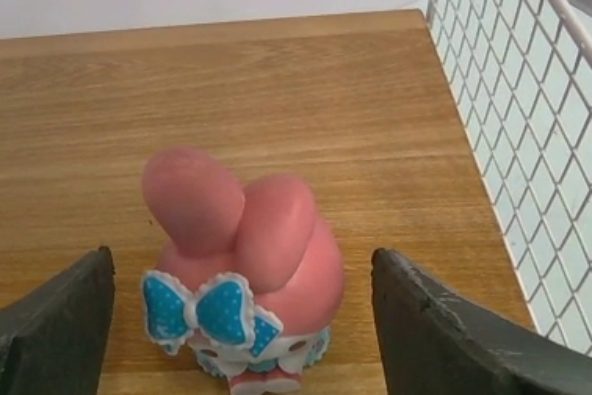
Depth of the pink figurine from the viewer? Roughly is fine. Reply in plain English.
The depth of the pink figurine is 120mm.

